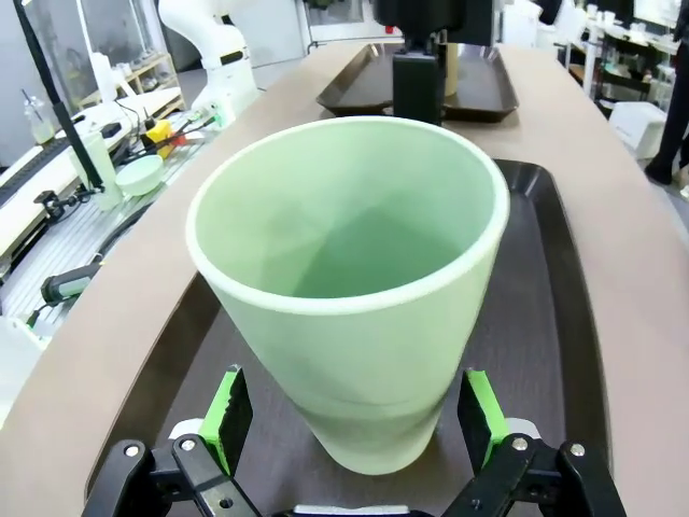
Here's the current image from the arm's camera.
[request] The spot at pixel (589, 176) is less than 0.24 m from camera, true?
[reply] No.
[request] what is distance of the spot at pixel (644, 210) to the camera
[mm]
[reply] 324 mm.
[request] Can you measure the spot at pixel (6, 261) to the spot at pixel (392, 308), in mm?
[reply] 960 mm.
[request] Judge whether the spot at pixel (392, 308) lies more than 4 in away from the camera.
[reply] No.
